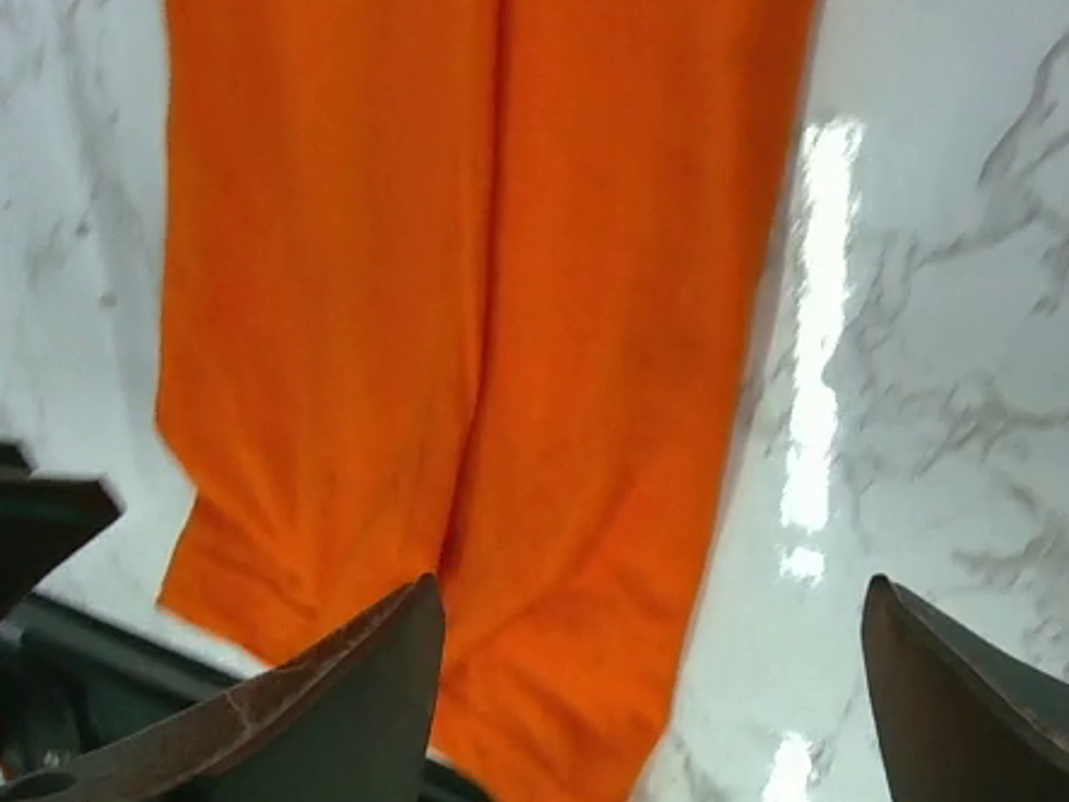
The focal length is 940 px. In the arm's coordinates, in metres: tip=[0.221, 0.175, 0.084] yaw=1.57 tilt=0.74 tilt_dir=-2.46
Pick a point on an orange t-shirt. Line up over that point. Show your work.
Orange t-shirt: pixel (482, 121)
Spot straight below the gripper: (818, 473)
Error right in the picture ~ -0.084 m
Error up in the picture ~ 0.077 m
Picture right, in the arm's axes = (cos(yaw), sin(yaw)) = (cos(1.57), sin(1.57)) = (0.001, 1.000)
Picture up, in the arm's axes = (-sin(yaw), cos(yaw)) = (-1.000, 0.001)
Move = error right * picture right + error up * picture up = -0.084 * (0.001, 1.000) + 0.077 * (-1.000, 0.001) = (-0.077, -0.084) m
Target = tip + move = (0.221, 0.175) + (-0.077, -0.084) = (0.144, 0.091) m
Distance to move = sqrt((-0.077)**2 + (-0.084)**2) = 0.114 m
Lined up before the move (within 0.02 m)? 0.114 >= 0.02, so no
